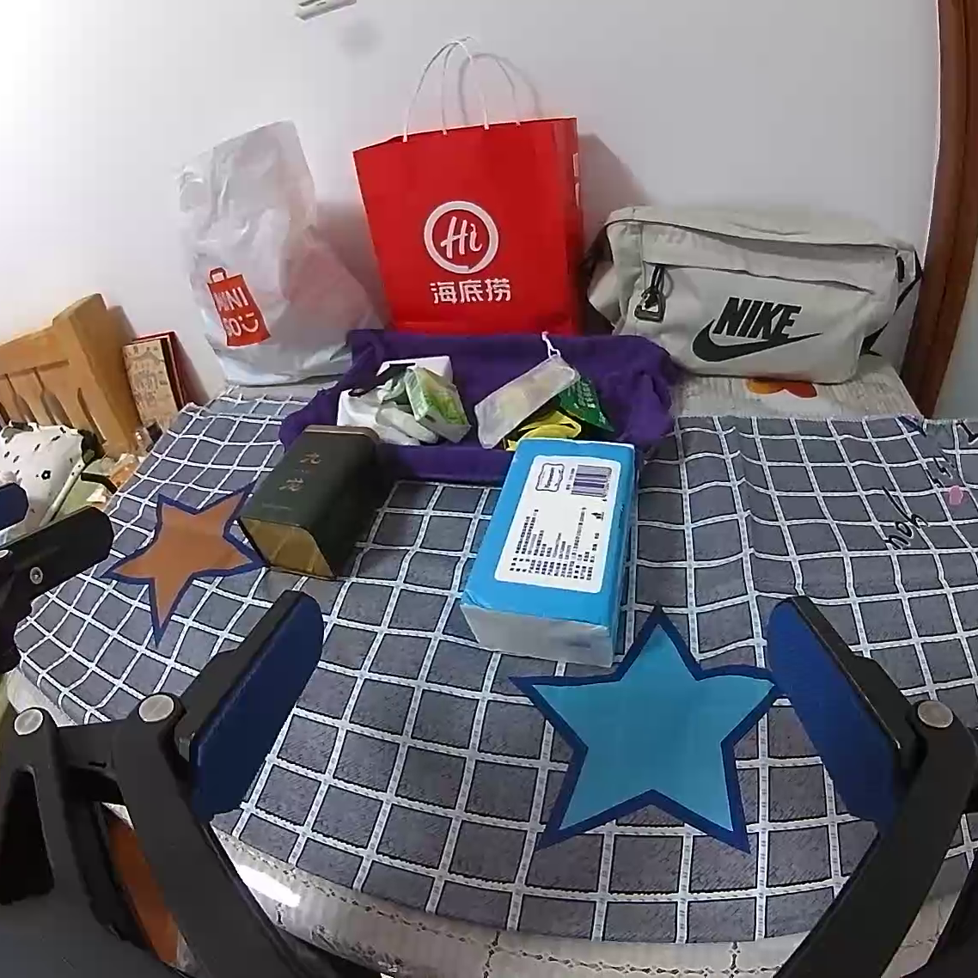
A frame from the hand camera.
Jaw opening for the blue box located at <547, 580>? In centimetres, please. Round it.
Around 9 cm, I'd say.
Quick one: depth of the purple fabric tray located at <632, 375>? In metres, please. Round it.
Estimated at 0.53 m.
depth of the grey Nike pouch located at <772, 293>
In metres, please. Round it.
Maybe 0.50 m.
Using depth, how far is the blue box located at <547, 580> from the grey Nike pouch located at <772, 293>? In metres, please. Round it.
It's about 0.39 m.
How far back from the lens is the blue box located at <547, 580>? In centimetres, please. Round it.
About 30 cm from the camera.
